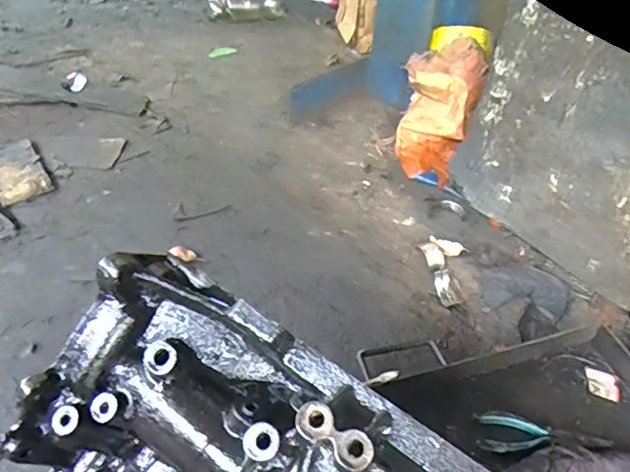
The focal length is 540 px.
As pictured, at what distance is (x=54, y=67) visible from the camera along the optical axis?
1.408 metres

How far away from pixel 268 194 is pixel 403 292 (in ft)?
1.184

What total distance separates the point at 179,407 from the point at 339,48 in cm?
146.5

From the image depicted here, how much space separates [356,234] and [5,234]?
2.160 ft

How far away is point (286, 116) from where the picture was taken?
128.4cm

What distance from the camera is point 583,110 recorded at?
88.6cm

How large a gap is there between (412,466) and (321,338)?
54.0 centimetres

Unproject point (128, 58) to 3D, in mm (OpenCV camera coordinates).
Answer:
(-522, -497, 1496)

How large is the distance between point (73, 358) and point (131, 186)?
79.4cm

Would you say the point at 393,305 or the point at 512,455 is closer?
the point at 512,455

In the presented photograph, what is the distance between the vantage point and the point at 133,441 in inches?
17.11

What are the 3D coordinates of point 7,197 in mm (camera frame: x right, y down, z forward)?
(-618, -77, 1075)

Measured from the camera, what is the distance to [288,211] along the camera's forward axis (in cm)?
108.3

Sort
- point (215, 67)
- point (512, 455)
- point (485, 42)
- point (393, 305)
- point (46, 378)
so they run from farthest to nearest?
point (215, 67)
point (485, 42)
point (393, 305)
point (512, 455)
point (46, 378)

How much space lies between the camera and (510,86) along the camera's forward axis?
104.7 cm

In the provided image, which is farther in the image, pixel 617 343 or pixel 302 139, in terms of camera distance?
pixel 302 139

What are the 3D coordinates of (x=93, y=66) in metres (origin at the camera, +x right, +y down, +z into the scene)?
(-0.594, -0.457, 1.436)

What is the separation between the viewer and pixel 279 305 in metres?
0.911

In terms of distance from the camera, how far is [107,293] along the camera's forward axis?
0.381 metres

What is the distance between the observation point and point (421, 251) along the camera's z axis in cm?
101.4

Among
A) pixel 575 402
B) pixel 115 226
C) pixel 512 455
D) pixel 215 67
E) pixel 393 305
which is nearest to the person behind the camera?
pixel 512 455

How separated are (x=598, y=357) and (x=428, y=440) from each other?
638mm

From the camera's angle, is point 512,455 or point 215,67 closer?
point 512,455
